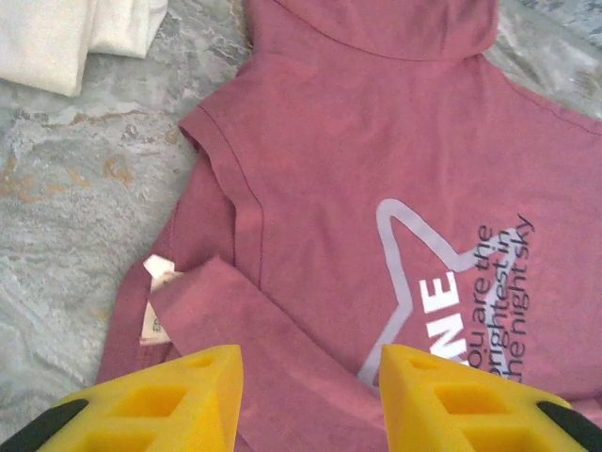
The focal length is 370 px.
left/right + up/down from the gripper's centerline to the cream shirt @ (56, 39)
Answer: 11.6 centimetres to the left / 7.7 centimetres up.
If we only count the gripper's forward direction, how far is the cream shirt @ (56, 39) from the fingertips?
Answer: 11.6 centimetres.
